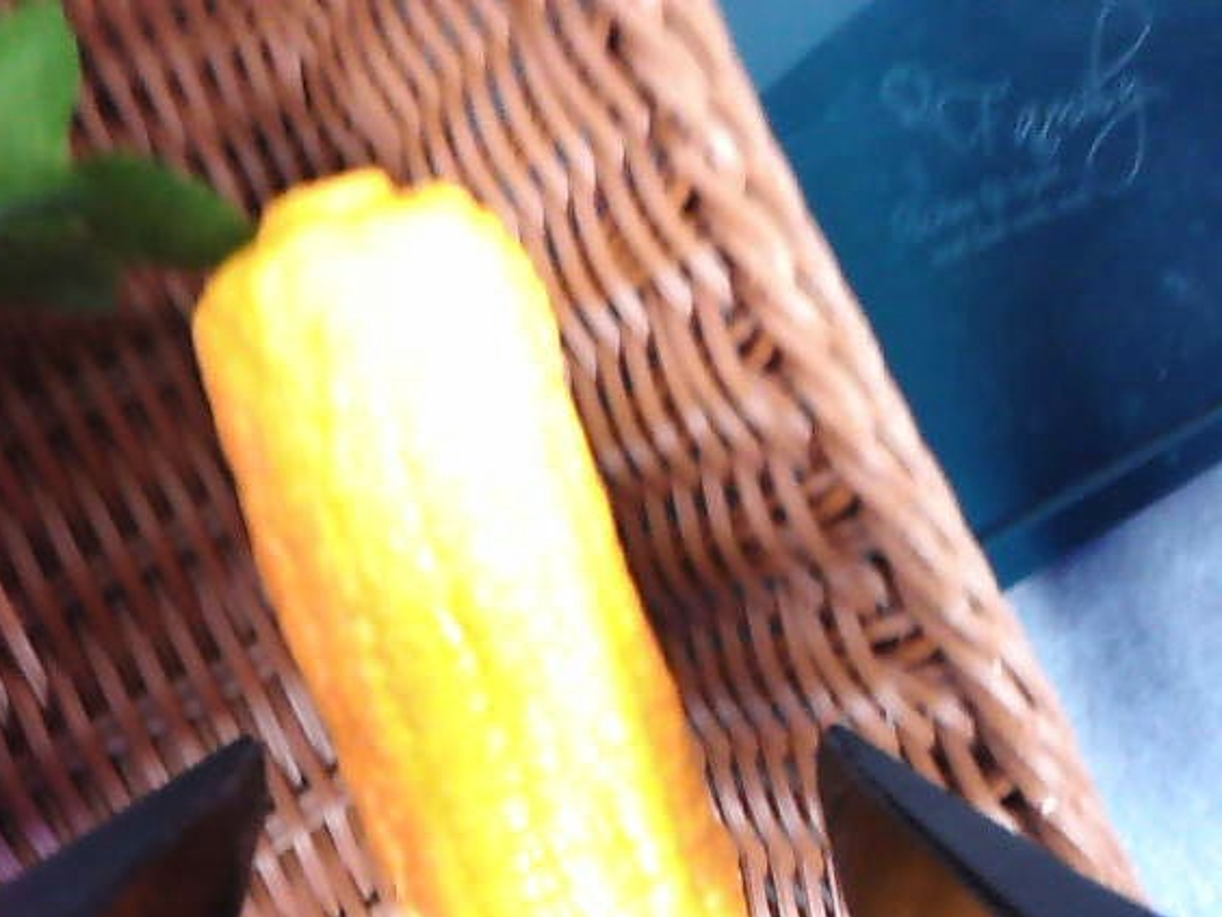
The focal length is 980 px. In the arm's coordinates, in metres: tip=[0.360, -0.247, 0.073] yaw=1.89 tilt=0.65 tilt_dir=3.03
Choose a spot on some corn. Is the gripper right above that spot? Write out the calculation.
Corn: pixel (475, 649)
Going straight down, the gripper lands at: (552, 758)
Gap right in the picture ≈ -0.012 m
Gap up in the picture ≈ 0.012 m
Picture right, in the arm's axes = (cos(yaw), sin(yaw)) = (cos(1.89), sin(1.89)) = (-0.314, 0.949)
Picture up, in the arm's axes = (-sin(yaw), cos(yaw)) = (-0.949, -0.314)
Move = gap right * picture right + gap up * picture up = -0.012 * (-0.314, 0.949) + 0.012 * (-0.949, -0.314) = (-0.008, -0.015) m
New position = tip + move = (0.360, -0.247) + (-0.008, -0.015) = (0.352, -0.262) m
Length of the move = sqrt((-0.008)^2 + (-0.015)^2) = 0.017 m
Lined up (within 0.02 m)? 0.017 < 0.02, so yes
